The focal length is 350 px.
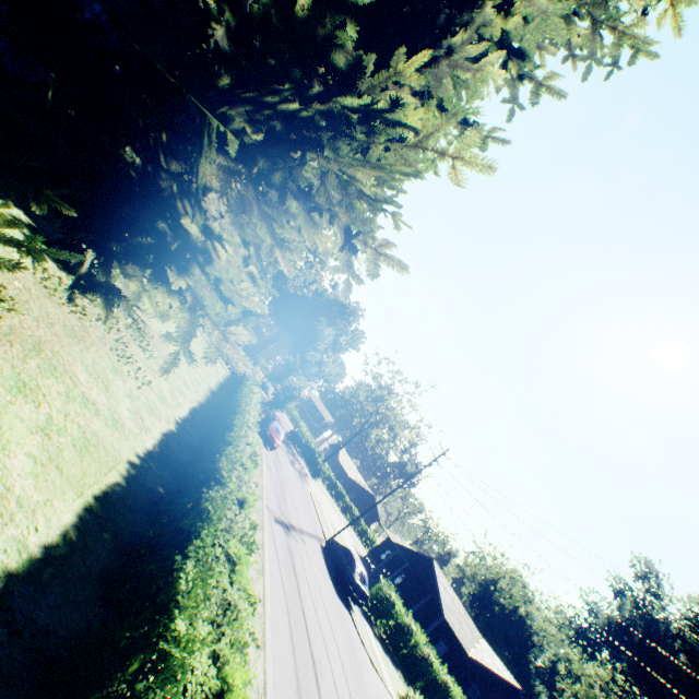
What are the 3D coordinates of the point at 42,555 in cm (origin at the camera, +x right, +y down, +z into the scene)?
(-395, 265, 449)

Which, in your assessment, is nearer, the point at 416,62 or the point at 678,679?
the point at 416,62

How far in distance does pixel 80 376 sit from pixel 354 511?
204ft

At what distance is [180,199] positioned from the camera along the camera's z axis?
5227mm

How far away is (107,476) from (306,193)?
21.3 ft

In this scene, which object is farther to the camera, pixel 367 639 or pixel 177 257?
pixel 367 639

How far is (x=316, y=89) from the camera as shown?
14.1 ft

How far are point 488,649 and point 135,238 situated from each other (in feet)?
149

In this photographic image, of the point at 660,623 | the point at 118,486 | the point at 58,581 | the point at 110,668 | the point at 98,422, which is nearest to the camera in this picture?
the point at 110,668

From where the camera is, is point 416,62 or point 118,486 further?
point 118,486

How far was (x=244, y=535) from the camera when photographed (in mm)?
5832

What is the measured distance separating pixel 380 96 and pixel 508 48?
4166 mm

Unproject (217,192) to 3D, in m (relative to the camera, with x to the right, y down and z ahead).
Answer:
(-2.14, -2.55, 5.68)

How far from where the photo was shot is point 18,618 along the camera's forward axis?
380cm

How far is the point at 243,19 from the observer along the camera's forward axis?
14.4 feet

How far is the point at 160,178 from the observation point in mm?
7402

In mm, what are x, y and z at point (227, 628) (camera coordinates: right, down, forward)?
(-1366, 3130, 3920)

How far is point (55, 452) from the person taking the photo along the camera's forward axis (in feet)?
19.0

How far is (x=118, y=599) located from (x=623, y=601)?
59.4 m

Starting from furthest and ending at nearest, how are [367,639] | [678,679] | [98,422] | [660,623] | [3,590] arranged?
[660,623] > [678,679] > [367,639] > [98,422] > [3,590]

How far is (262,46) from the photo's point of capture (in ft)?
14.4

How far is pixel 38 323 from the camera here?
24.9 ft

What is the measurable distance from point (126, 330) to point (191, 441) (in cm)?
471
